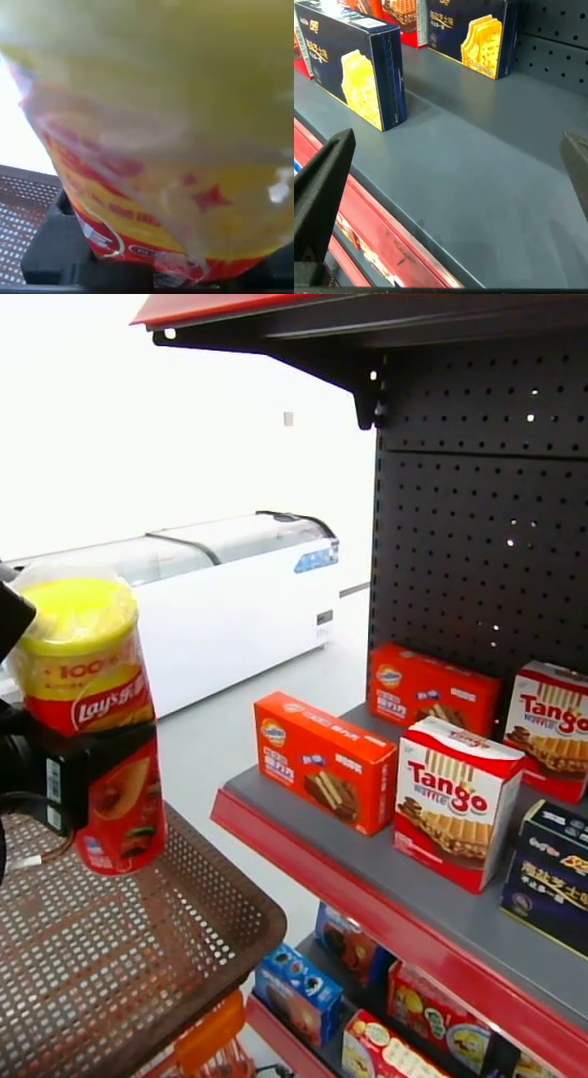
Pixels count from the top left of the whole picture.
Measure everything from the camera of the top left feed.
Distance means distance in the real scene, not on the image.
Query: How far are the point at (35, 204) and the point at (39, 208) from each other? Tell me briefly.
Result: Around 10 mm.
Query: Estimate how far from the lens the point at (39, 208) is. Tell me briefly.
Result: 440 mm or so.
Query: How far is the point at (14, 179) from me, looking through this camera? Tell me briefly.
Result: Estimated at 415 mm.
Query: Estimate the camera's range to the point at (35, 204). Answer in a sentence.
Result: Its depth is about 436 mm.
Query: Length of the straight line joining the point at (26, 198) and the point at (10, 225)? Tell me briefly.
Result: Best guess: 52 mm.
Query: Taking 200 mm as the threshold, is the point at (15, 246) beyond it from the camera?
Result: Yes.
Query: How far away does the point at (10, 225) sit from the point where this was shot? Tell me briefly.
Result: 431 mm, roughly.
